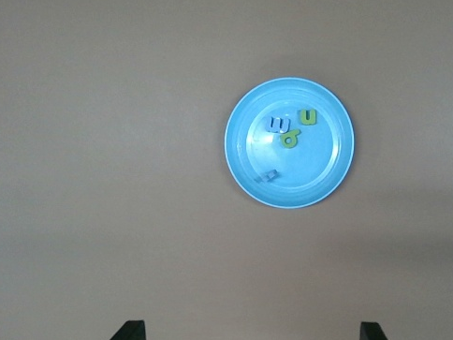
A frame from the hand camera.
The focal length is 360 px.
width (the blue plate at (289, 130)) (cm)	20
